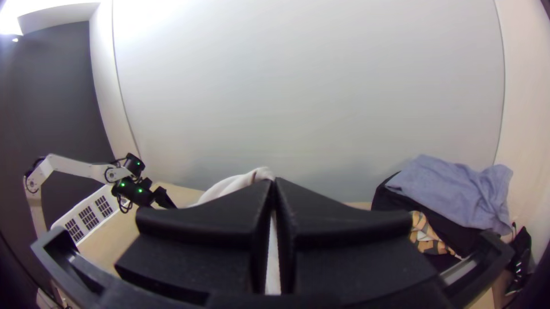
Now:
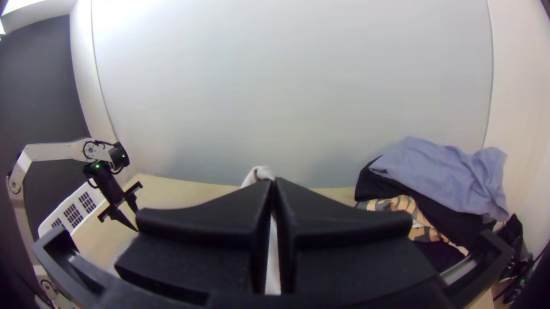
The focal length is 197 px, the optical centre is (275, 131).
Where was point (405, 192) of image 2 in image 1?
[417, 208]
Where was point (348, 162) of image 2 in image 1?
[364, 179]
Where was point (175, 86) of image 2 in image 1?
[198, 99]
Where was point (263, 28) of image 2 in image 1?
[287, 48]
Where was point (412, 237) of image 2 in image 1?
[421, 249]
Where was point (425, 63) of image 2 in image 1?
[439, 82]
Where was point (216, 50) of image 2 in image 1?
[240, 67]
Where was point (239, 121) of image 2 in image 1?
[260, 136]
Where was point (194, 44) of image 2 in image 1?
[218, 60]
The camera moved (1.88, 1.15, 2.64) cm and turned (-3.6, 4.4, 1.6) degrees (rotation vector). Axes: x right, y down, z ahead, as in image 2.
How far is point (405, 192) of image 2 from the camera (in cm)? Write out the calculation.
In image 1: (417, 208)
Lens distortion: too large to triangulate
Depth by eye ≈ 28.2 cm
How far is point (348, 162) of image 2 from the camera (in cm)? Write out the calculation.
In image 1: (364, 179)
Lens distortion: too large to triangulate
Depth by eye ≈ 61.2 cm
